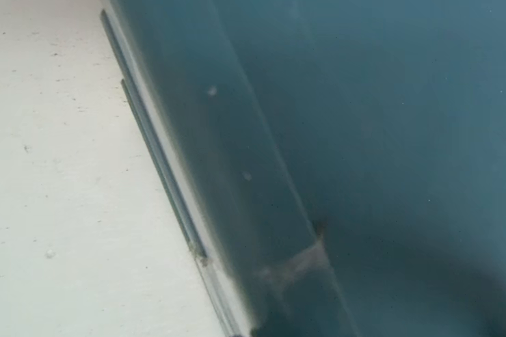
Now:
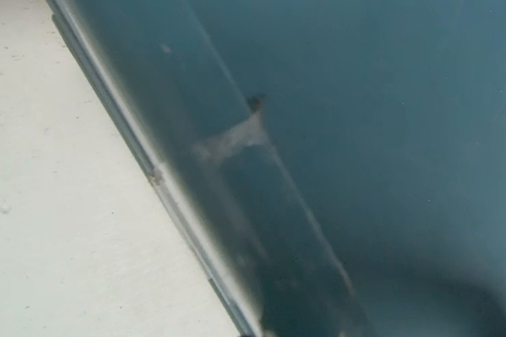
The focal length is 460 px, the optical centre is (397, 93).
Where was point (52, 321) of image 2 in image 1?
out of view
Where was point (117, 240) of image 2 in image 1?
[147, 296]
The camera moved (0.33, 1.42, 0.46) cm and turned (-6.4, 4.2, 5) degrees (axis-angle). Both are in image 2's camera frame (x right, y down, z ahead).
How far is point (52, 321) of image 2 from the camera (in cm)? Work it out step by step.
In image 1: out of view, so can't triangulate
Depth by eye ≈ 22.9 cm
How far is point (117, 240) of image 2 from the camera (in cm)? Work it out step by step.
In image 1: (147, 296)
Lens distortion: small, but non-square pixels can throw off triangulation
Depth by eye ≈ 24.7 cm
